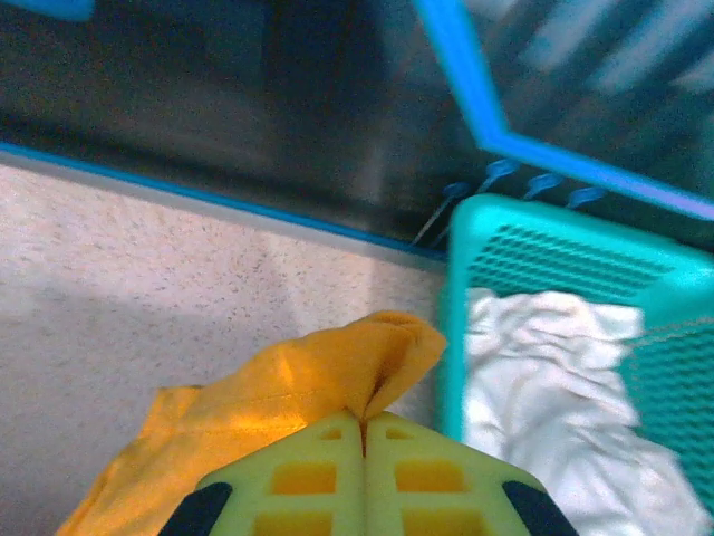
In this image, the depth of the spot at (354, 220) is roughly 41.6 centimeters.
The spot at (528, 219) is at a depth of 33.8 centimeters.
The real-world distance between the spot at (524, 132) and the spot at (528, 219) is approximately 7.4 centimeters.
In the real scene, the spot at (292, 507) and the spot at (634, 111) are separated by 29.8 centimeters, point to point.
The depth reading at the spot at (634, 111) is 26.1 centimeters.
